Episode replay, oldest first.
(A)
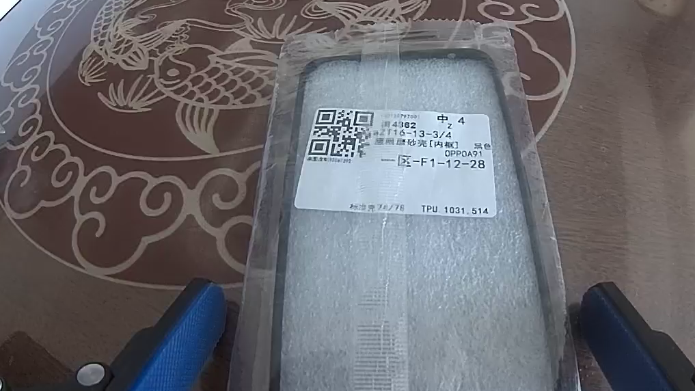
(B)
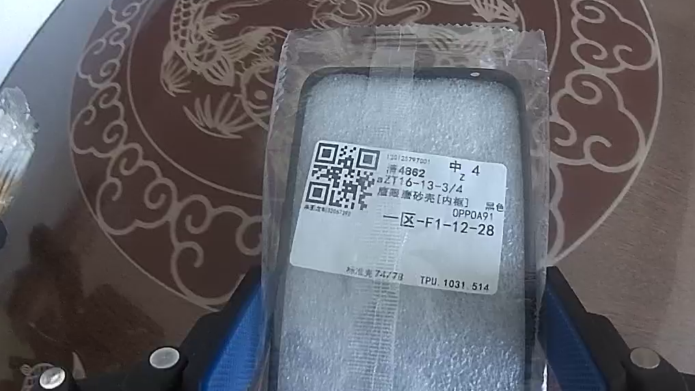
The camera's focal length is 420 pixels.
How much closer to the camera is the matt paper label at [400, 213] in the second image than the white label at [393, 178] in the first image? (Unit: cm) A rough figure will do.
2 cm.
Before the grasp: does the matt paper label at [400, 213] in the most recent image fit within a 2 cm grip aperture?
Nope.
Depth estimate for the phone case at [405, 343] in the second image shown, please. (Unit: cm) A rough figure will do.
Approx. 9 cm.
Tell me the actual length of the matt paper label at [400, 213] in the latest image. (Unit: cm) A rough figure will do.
Approx. 5 cm.
